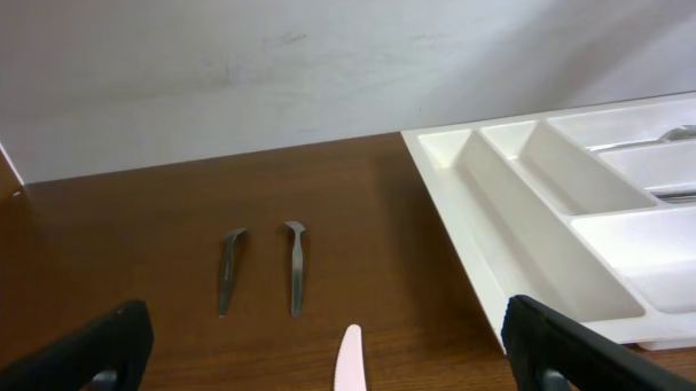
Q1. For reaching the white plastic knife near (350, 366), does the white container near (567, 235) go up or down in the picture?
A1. down

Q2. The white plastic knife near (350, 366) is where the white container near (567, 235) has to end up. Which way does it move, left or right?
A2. left

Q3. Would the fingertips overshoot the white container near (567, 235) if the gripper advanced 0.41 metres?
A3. yes

